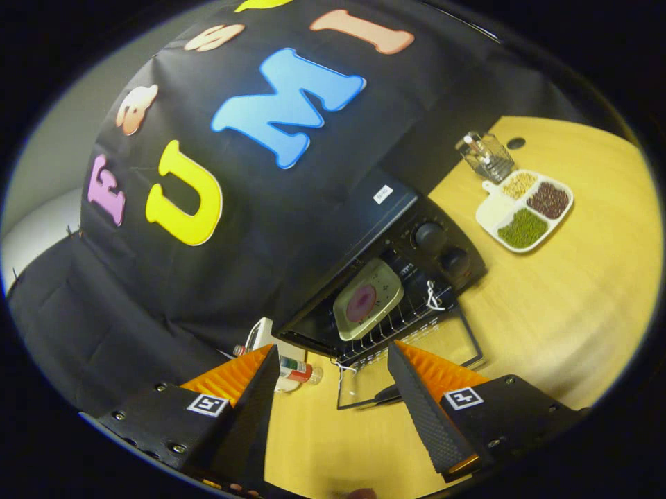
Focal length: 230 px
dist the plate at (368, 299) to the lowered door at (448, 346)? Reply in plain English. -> distance from the plate at (368, 299) to the lowered door at (448, 346) is roughly 17.5 cm
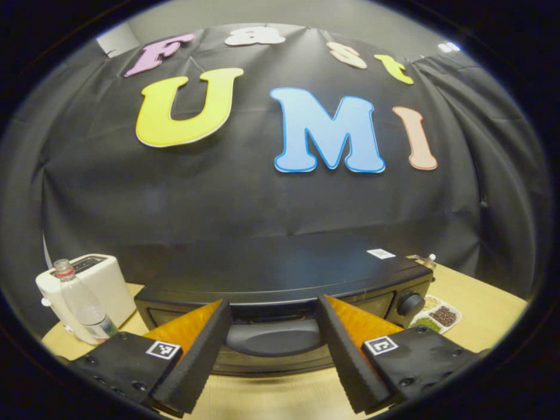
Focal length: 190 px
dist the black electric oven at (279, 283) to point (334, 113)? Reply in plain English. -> distance from the black electric oven at (279, 283) to point (334, 113) is roughly 58.2 cm
